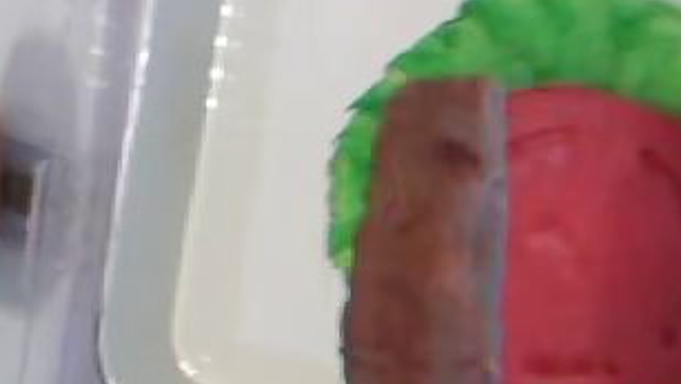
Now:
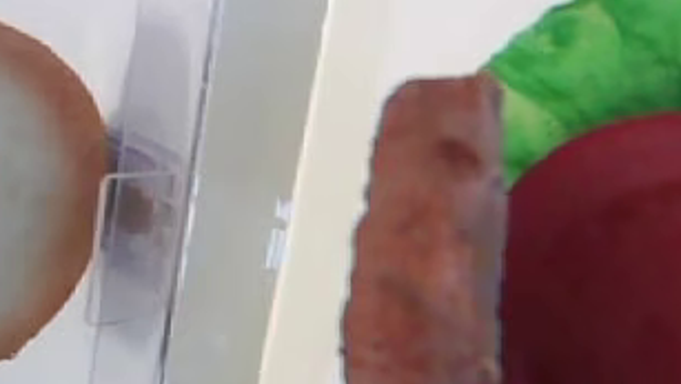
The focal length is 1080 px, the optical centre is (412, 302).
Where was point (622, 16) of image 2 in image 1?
[491, 27]
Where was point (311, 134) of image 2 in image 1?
[209, 120]
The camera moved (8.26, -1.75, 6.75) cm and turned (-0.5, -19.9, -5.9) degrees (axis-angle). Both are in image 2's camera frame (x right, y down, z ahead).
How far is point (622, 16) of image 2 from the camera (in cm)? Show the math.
In image 1: (491, 27)
Lens distortion: small
With the camera's turn undone = (491, 27) rotated by (0.5, 19.9, 5.9) degrees = (928, 21)
Shift in x = 928 − 622 = 306 px
Pixels from centre = 928 − 412 = 516 px
Depth = (focal length × move right − pixels from centre × move ahead) ÷ shift = (1080 × 8.26 − 516 × 6.75) ÷ 306 = (8920.8 − 3483) ÷ 306 = 5437.8 ÷ 306 = 17.8 cm
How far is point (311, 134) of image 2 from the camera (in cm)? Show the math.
In image 1: (209, 120)
Lens distortion: small
With the camera's turn undone = (209, 120) rotated by (0.5, 19.9, 5.9) degrees = (608, 110)
Shift in x = 608 − 311 = 297 px
Pixels from centre = 608 − 412 = 196 px
Depth = (focal length × move right − pixels from centre × move ahead) ÷ shift = (1080 × 8.26 − 196 × 6.75) ÷ 297 = (8920.8 − 1323) ÷ 297 = 7597.8 ÷ 297 = 25.6 cm
